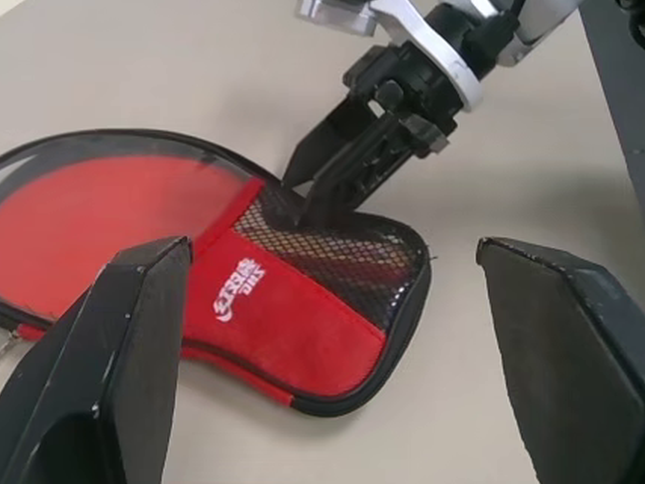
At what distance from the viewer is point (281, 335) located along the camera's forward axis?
281 millimetres

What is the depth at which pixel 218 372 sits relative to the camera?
0.952ft

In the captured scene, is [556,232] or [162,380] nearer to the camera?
[162,380]

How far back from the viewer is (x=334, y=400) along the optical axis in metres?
0.26

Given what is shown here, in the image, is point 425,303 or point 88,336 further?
point 425,303

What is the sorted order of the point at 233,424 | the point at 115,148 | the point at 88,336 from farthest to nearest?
the point at 115,148, the point at 233,424, the point at 88,336

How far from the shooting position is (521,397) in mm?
92

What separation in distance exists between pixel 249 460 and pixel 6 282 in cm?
16.3

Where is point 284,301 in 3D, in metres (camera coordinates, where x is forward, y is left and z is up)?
(0.292, 0.019, -0.029)

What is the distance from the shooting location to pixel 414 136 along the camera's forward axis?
0.985 feet

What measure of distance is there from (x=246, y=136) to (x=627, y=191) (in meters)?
0.26

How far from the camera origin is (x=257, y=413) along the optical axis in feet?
0.91

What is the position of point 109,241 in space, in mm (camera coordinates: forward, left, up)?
(338, 124, 0)

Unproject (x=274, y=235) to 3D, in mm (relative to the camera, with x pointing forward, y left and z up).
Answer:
(326, 27, 4)

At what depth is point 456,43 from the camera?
29.3cm

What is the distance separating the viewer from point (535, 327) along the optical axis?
8.6cm

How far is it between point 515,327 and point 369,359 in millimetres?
183

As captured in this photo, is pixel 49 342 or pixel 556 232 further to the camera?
pixel 556 232

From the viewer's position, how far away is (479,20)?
29.3cm

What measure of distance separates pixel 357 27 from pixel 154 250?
0.750 ft

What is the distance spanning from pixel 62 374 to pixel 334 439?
222 millimetres

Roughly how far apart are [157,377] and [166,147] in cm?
34.4

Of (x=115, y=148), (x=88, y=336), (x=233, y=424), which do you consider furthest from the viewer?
(x=115, y=148)
